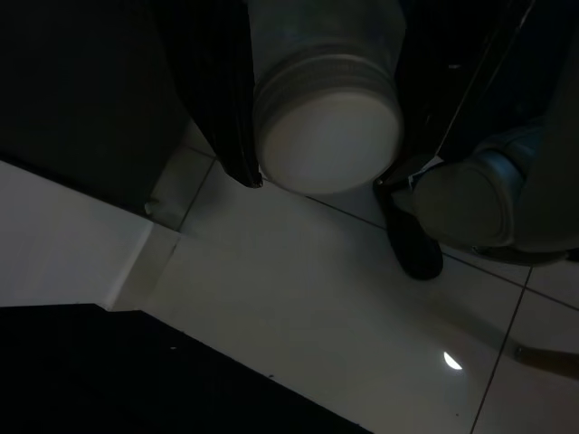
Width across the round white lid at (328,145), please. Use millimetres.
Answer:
32 millimetres
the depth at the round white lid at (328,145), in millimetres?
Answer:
78 millimetres
